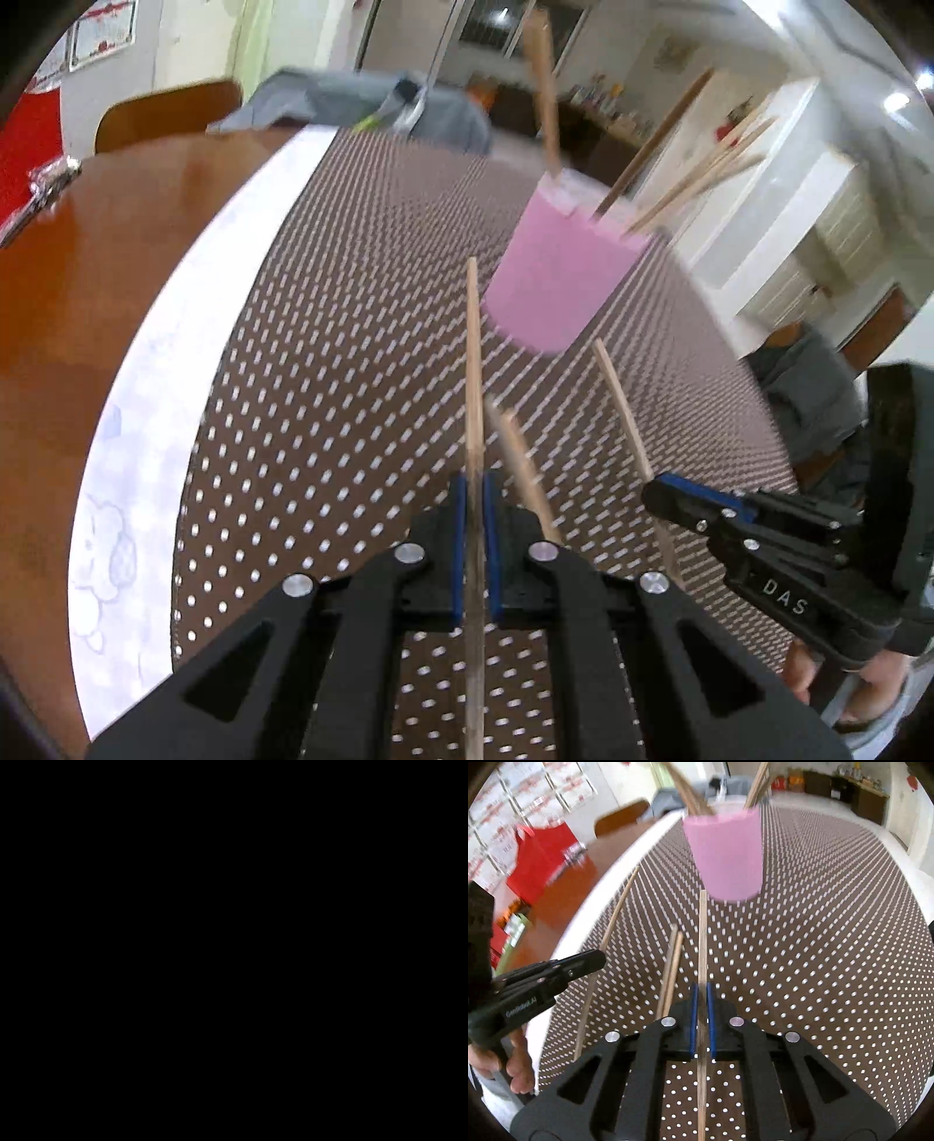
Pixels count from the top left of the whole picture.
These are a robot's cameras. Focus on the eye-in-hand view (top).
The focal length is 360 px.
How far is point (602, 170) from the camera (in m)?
2.938
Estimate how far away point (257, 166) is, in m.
0.314
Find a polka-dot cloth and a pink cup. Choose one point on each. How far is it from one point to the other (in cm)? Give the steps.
Polka-dot cloth: at (327, 363), depth ≈ 21.5 cm
Pink cup: at (561, 281), depth ≈ 21.2 cm
Difference in the image plane ≈ 15.5 cm
Depth difference = 21.5 - 21.2 = 0.3 cm
Distance = √(difference in the image plane² + depth difference²) = √(15.5² + 0.3²) = 15.5 cm
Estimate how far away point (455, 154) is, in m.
0.486
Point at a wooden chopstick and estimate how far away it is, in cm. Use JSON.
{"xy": [472, 375], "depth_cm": 16.0}
